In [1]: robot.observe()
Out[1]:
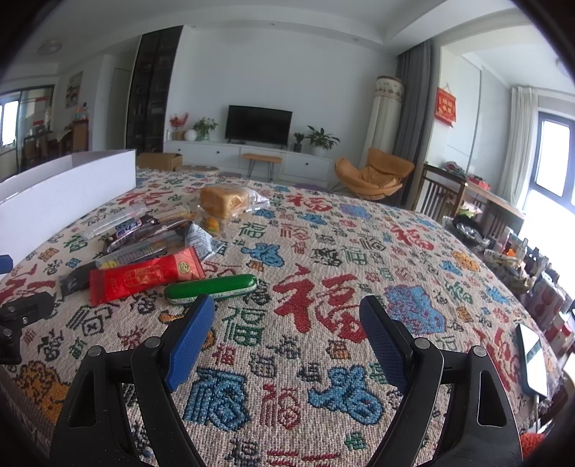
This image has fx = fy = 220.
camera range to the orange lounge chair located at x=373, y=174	7.2 feet.
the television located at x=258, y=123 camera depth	8.8 feet.
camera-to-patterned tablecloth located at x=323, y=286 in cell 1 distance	0.9 feet.
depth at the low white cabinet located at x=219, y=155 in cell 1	9.0 feet.
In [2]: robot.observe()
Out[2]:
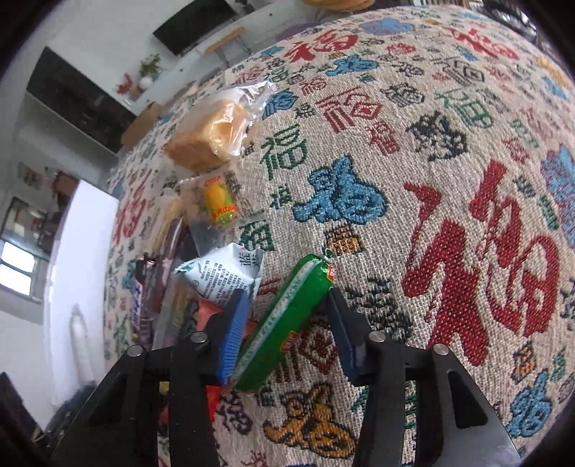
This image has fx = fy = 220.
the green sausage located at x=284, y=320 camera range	0.3 feet.
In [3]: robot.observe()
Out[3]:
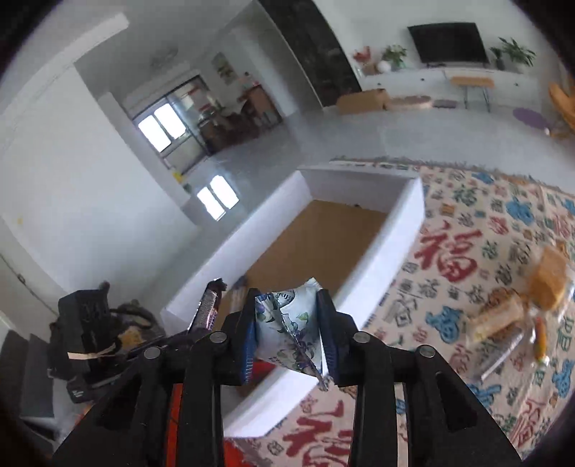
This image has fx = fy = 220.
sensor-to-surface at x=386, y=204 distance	1.3 feet.
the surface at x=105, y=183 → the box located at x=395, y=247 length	6.6 feet.
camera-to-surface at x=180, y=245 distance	6.5 feet.
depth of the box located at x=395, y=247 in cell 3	1.0 feet.
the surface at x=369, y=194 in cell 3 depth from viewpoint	1.4 feet.
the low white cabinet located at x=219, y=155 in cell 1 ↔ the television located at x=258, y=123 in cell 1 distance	2.2 feet.
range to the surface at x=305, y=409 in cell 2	0.3 feet.
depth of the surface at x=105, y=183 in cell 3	4.5 feet.
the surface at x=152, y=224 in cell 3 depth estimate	5.7 feet.
